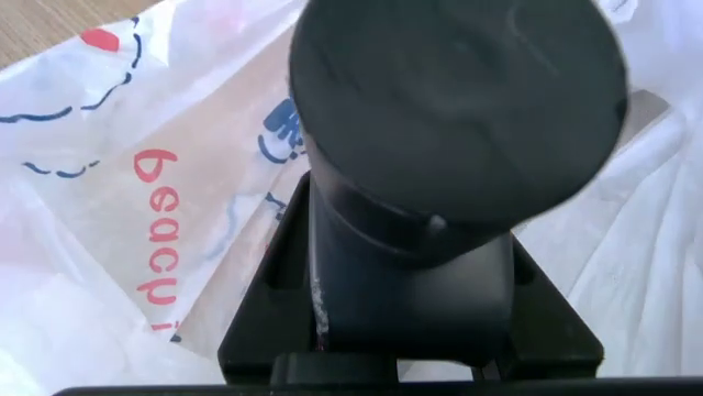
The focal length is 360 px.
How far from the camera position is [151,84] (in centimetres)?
12.2

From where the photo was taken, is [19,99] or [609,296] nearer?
[19,99]

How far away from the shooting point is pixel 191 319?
0.484 feet

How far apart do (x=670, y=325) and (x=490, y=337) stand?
0.117 m

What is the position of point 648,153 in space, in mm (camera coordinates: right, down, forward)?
(145, -21, 173)

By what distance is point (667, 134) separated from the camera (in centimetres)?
17.3

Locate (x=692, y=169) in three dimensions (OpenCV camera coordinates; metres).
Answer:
(0.152, -0.012, 0.158)

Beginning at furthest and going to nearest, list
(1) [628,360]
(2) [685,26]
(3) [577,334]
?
(2) [685,26] → (1) [628,360] → (3) [577,334]

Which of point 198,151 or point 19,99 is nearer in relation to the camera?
point 19,99

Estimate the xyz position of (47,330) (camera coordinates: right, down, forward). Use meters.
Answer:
(-0.076, 0.034, 0.089)

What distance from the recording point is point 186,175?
14.7 centimetres

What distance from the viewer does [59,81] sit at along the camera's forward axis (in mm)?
106

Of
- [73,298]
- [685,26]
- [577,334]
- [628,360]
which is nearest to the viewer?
[577,334]

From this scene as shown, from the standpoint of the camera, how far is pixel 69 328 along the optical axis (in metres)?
0.092

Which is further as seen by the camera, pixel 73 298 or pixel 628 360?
pixel 628 360

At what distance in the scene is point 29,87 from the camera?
0.102 metres

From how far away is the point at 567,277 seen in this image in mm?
156

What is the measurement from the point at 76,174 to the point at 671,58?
0.258 meters

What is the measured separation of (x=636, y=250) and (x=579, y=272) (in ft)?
0.085

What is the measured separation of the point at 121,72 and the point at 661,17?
0.231 meters

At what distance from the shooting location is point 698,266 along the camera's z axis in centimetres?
14.2

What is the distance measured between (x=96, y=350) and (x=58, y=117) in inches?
2.73

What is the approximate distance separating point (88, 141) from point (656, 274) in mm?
221
